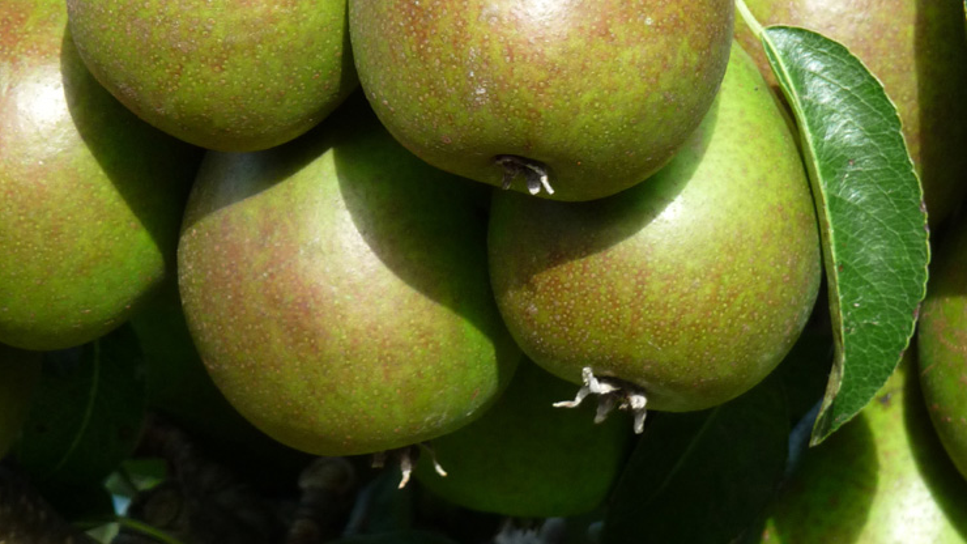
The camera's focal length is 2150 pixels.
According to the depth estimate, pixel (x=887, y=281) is 39 centimeters from the camera.
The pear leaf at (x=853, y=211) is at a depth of 39 centimeters.
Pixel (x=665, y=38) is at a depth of 35 centimeters.
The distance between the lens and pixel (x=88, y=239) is 40 centimeters.
